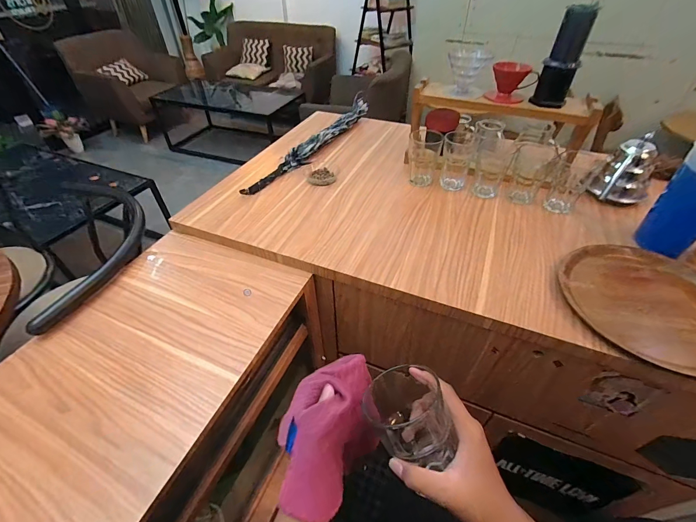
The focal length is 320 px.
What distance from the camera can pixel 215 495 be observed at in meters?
0.725

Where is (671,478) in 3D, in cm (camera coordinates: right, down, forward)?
(65.7, 44.2, 65.9)

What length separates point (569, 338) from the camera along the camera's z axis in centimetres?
53.8

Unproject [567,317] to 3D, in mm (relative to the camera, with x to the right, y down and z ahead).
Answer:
(382, 98, 564)

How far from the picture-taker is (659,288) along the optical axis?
59.3cm

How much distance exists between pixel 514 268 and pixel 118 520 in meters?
0.743

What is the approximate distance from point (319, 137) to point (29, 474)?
0.963 meters

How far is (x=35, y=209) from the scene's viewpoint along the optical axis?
1584 millimetres

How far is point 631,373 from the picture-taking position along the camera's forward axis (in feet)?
1.708

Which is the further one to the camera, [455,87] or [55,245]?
[55,245]

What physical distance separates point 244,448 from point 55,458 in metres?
0.420

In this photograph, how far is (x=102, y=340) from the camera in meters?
0.587

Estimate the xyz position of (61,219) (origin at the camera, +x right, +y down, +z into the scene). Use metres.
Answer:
(-1.464, -0.210, 1.657)

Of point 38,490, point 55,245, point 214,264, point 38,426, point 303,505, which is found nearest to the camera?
point 303,505

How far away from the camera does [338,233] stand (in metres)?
0.750

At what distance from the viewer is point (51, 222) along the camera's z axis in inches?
63.96

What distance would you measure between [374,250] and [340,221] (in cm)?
13.0

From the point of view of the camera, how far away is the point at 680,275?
0.608 meters

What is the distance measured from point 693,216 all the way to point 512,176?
0.345 meters

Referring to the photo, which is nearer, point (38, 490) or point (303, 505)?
point (303, 505)

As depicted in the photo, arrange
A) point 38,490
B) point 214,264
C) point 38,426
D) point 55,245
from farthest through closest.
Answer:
point 55,245 → point 214,264 → point 38,426 → point 38,490

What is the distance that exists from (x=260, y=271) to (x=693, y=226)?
886 mm

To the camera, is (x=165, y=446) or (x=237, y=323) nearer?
(x=165, y=446)
